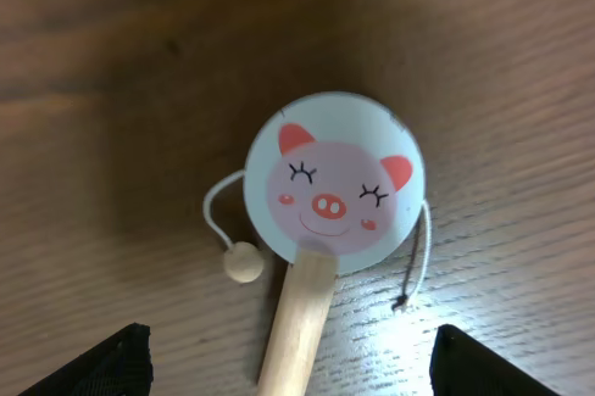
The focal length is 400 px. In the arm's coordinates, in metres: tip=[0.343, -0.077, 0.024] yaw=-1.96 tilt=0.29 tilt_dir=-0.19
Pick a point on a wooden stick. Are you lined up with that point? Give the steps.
Wooden stick: pixel (310, 279)
Where the gripper would land: (287, 308)
Error right in the image ≈ 0.007 m
Error up in the image ≈ 0.009 m
Image right, in the arm's axes = (cos(yaw), sin(yaw)) = (cos(-1.96), sin(-1.96)) = (-0.379, -0.925)
Image up, in the arm's axes = (-sin(yaw), cos(yaw)) = (0.925, -0.379)
Move = error right * image right + error up * image up = 0.007 * (-0.379, -0.925) + 0.009 * (0.925, -0.379) = (0.006, -0.010) m
Goal = tip + move = (0.343, -0.077) + (0.006, -0.010) = (0.349, -0.087) m
Length of the move = sqrt(0.006^2 + (-0.010)^2) = 0.012 m
Lined up (within 0.02 m)? 0.012 < 0.02, so yes
